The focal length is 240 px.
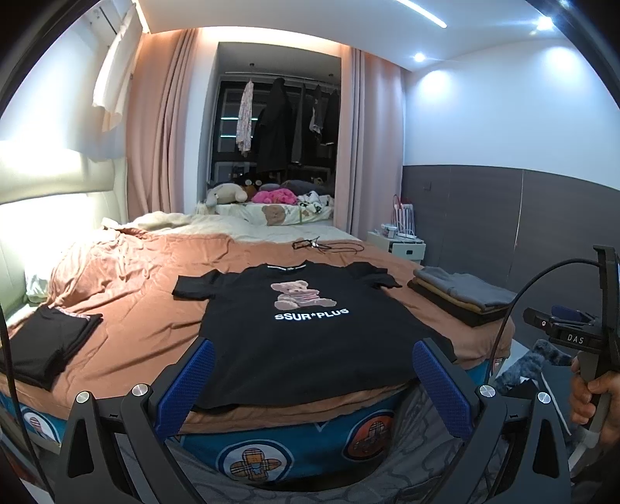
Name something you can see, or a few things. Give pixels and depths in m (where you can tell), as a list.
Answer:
- bear-print T-shirt [305, 333]: 0.509 m
- folded garment [47, 345]
- nightstand [398, 248]: 1.801 m
- bed [148, 271]: 0.756 m

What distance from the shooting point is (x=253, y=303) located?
0.639 meters

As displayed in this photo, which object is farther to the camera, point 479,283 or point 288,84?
point 288,84

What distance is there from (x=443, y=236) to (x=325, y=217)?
102.8 cm

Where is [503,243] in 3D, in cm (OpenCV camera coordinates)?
(128.9, -16.3, 119.4)

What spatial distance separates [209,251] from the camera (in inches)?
41.75

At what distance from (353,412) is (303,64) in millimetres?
2666

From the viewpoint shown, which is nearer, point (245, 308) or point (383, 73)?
point (245, 308)

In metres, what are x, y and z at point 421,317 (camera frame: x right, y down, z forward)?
(0.304, 0.136, 0.592)

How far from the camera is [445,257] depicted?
1.717 m

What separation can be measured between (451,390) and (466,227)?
6.045ft

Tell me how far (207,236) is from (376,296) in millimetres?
907

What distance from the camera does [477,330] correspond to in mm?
515

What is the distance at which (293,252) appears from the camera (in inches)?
44.41

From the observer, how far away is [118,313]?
49.3cm

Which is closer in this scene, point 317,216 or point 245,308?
point 245,308

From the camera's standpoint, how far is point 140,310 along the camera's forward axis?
20.82 inches

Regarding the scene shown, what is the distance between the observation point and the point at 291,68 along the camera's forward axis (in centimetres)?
180.0
